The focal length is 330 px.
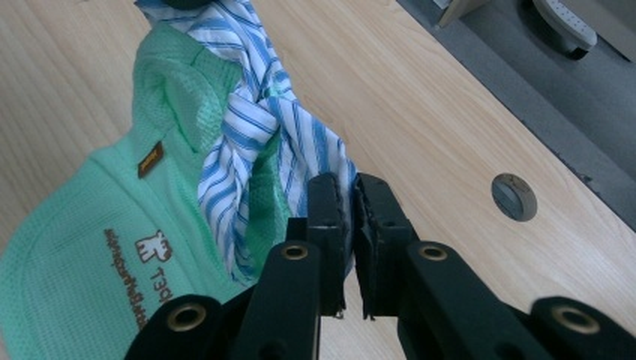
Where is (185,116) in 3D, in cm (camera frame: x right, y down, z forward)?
(-6.3, -3.0, 15.6)

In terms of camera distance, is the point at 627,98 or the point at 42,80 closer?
the point at 42,80

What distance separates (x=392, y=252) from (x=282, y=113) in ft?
0.17

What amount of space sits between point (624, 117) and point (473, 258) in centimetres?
149.4

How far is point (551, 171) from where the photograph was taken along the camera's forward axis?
1.077 feet

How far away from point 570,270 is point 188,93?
335mm

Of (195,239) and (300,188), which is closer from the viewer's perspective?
(300,188)

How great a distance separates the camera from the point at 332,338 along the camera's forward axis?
222mm

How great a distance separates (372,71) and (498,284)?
228 mm

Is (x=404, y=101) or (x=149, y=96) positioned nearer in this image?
(x=149, y=96)

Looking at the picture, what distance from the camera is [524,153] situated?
1.086 ft

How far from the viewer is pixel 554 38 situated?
4.566 feet

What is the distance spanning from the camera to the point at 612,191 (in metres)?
1.09

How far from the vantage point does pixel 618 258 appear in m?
0.30

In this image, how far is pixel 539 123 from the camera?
1.16 meters

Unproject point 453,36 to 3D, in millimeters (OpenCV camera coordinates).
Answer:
(530, -556, 1262)

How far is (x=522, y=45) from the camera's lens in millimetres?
1328

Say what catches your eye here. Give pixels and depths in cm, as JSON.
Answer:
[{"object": "garment", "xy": [68, 248], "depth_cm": 20.8}, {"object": "small brown label", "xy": [150, 159], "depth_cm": 22.3}]
